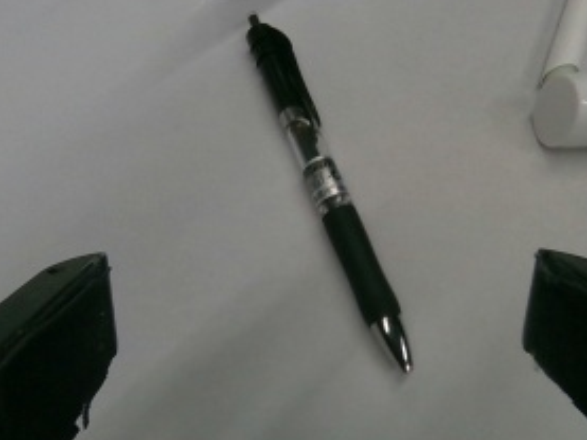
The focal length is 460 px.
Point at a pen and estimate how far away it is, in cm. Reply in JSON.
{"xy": [270, 43], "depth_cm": 17.7}
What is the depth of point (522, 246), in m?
0.157
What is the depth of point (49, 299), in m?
0.071
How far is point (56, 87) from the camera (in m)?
0.177
